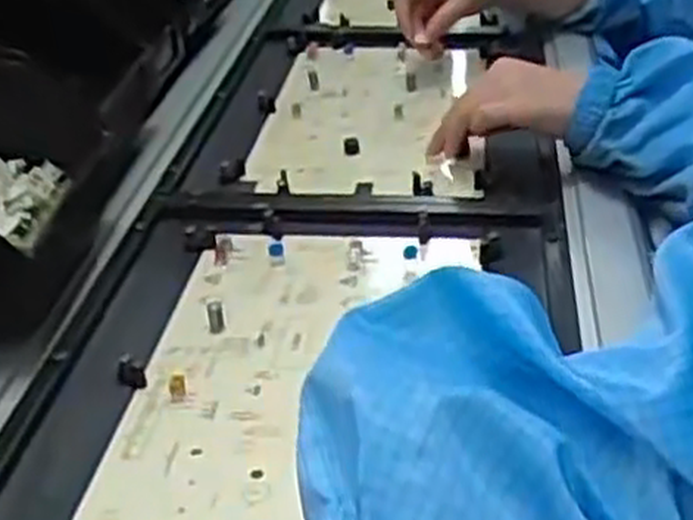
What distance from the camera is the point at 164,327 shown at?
0.551 meters

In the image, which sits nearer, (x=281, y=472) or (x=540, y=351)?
(x=540, y=351)

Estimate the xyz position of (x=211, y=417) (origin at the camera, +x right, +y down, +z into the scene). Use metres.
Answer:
(-0.066, 0.077, 0.486)

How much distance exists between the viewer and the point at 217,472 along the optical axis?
45.3cm

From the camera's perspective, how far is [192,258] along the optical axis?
603mm

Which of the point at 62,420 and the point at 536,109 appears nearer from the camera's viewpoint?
the point at 62,420

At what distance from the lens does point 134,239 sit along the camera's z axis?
1.991 ft

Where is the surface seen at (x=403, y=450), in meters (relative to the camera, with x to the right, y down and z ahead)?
(0.015, 0.050, 0.257)

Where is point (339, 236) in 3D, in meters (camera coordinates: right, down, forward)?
(-0.004, -0.015, 0.619)

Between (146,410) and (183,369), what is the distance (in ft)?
0.126

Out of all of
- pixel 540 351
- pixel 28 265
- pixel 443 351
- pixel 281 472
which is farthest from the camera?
pixel 28 265

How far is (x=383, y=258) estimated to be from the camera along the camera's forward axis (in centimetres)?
59.3

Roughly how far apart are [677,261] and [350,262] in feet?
0.941

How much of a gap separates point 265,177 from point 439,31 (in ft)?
0.720

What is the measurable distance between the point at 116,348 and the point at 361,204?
0.644 ft

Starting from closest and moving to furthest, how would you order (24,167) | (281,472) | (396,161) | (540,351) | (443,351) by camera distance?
(540,351) → (443,351) → (281,472) → (24,167) → (396,161)

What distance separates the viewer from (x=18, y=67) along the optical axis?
1.959 feet

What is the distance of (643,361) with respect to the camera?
0.923ft

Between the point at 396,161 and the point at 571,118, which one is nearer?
the point at 571,118

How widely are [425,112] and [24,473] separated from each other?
1.402 ft

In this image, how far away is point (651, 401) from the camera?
0.266 metres

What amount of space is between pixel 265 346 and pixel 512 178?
234 mm

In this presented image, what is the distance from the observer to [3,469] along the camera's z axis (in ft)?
1.492
